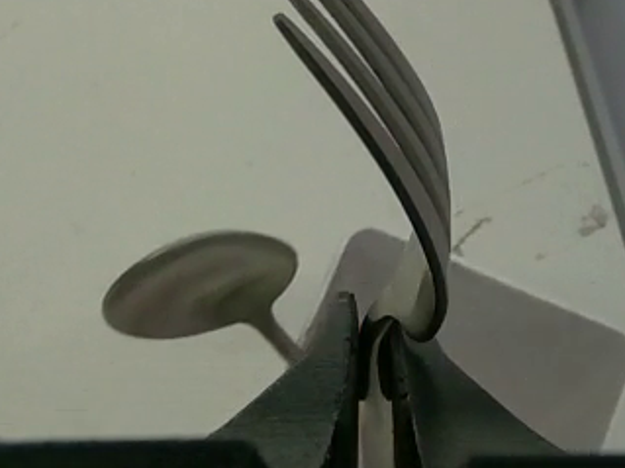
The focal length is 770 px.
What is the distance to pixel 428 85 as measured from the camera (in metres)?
0.447

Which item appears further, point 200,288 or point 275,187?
point 275,187

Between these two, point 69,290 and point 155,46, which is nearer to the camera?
point 69,290

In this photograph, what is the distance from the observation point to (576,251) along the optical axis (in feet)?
1.300

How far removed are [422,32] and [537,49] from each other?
7.4 centimetres

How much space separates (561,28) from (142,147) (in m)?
0.291

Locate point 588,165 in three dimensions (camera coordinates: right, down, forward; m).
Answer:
(0.158, -0.039, 0.427)

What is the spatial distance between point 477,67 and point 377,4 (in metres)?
0.076

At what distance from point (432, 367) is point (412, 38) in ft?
1.277

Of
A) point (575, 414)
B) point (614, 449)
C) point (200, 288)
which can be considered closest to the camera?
point (614, 449)

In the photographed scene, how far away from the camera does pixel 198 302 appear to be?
197 mm

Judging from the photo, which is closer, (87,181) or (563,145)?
(87,181)

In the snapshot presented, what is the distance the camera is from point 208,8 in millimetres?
462

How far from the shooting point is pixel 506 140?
0.431 metres

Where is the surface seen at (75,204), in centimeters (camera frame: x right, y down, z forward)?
(-11.4, -1.5, 38.6)

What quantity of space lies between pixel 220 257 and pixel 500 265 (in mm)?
230

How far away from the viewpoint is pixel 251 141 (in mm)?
415

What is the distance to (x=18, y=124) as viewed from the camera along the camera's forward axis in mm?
408

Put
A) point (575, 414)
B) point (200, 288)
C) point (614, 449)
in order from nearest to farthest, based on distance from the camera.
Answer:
point (614, 449) → point (200, 288) → point (575, 414)

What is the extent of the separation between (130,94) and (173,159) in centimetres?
4.9

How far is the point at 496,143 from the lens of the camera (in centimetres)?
42.9

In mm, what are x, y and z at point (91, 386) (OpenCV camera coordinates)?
(-94, 65, 342)

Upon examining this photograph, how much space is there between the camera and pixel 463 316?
0.795 ft
